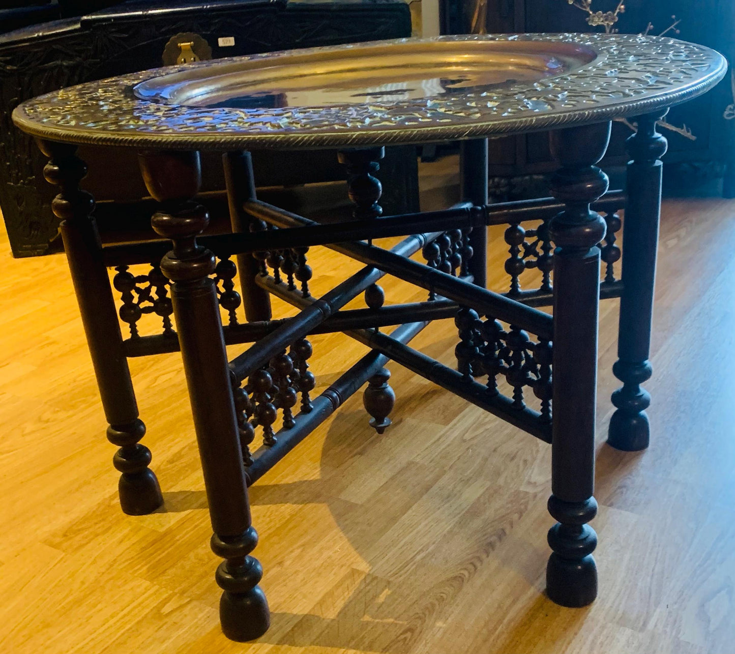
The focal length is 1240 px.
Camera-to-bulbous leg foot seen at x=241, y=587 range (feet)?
4.2

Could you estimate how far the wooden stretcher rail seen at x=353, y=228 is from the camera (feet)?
4.7

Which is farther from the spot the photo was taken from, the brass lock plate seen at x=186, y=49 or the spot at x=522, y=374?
brass lock plate seen at x=186, y=49

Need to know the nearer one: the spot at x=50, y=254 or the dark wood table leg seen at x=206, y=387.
dark wood table leg seen at x=206, y=387

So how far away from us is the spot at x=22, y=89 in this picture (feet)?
7.7

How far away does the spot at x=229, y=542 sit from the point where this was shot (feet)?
4.2

